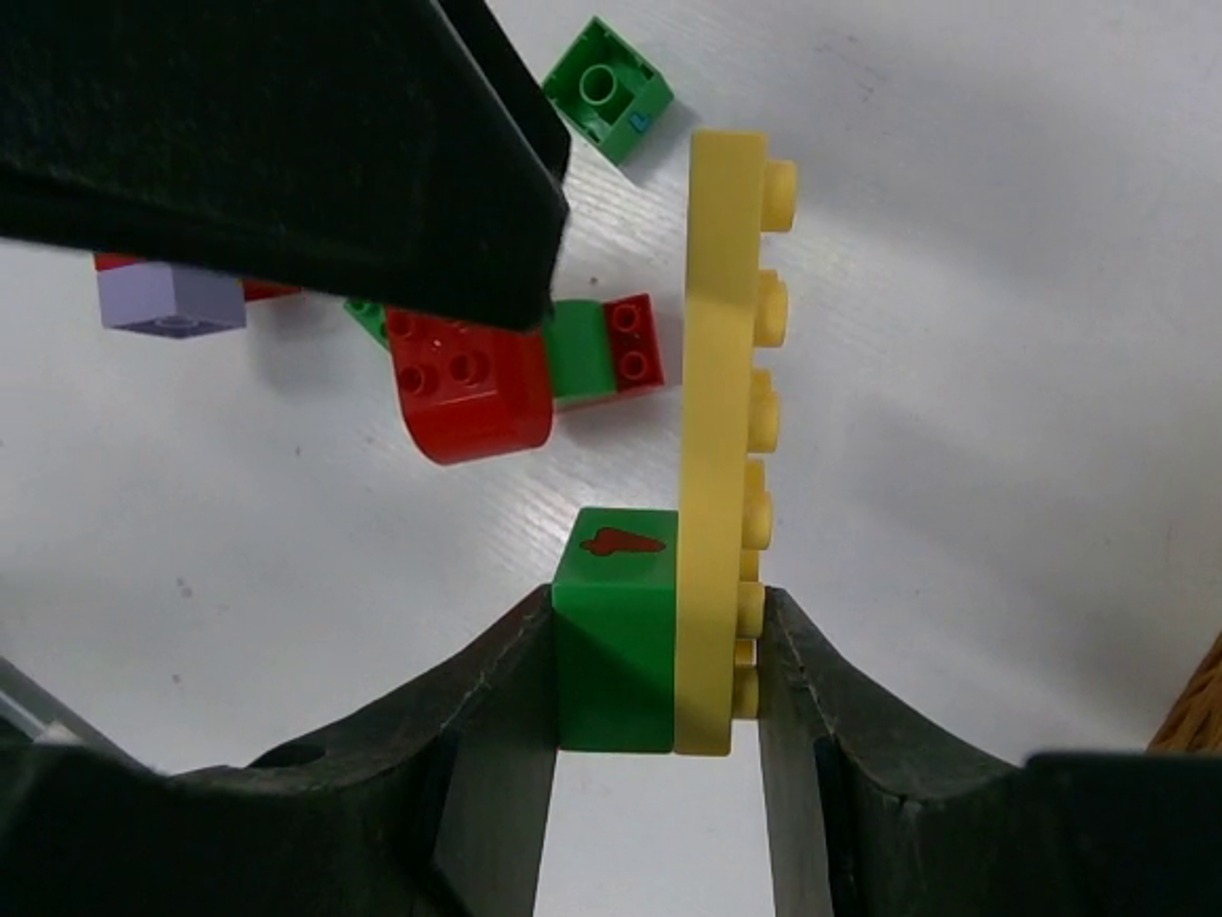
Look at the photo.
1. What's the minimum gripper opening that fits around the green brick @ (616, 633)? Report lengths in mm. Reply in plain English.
Width-wise, the green brick @ (616, 633) comes in at 18 mm.
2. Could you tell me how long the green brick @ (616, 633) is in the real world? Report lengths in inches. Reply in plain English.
In real life, the green brick @ (616, 633) is about 1.7 in long.
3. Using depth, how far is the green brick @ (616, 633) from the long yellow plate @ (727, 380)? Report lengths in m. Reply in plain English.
The distance from the green brick @ (616, 633) to the long yellow plate @ (727, 380) is 0.043 m.
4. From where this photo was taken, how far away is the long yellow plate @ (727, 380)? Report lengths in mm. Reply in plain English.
From the viewpoint of this photo, the long yellow plate @ (727, 380) is 114 mm away.
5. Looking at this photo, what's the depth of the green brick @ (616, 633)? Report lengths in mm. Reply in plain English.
The green brick @ (616, 633) lies at roughly 129 mm from the camera.
